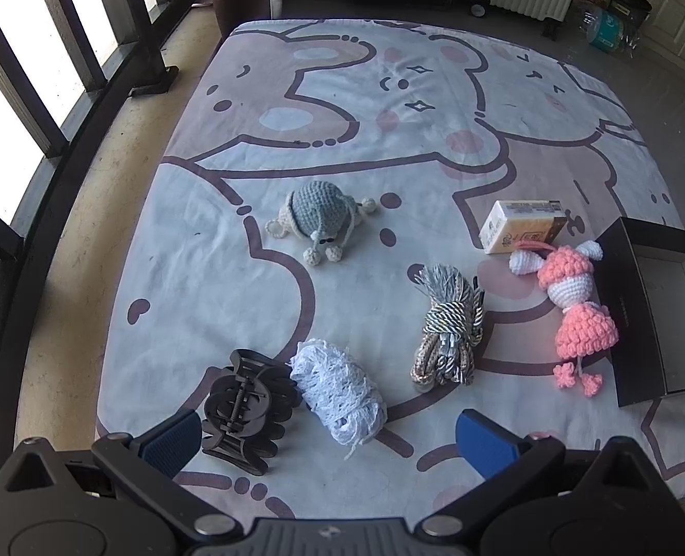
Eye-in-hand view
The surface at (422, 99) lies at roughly 461 mm from the camera.
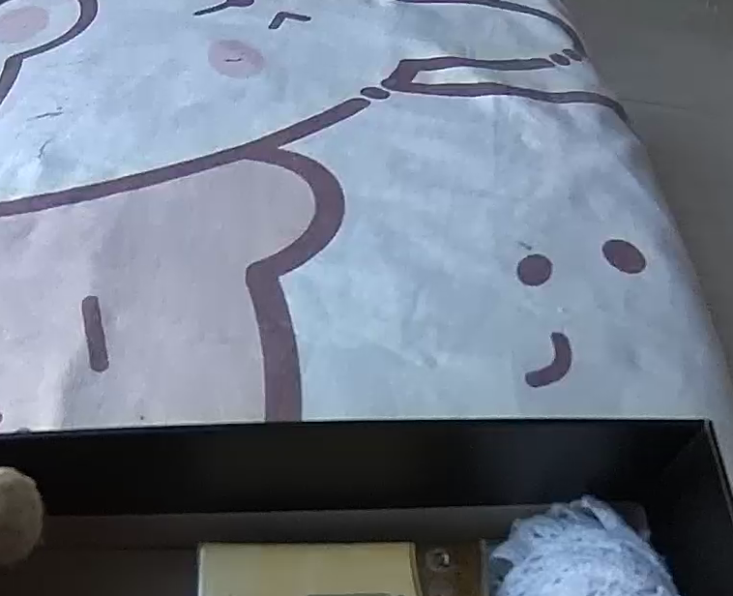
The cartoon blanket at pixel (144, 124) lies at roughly 340 mm from the camera.
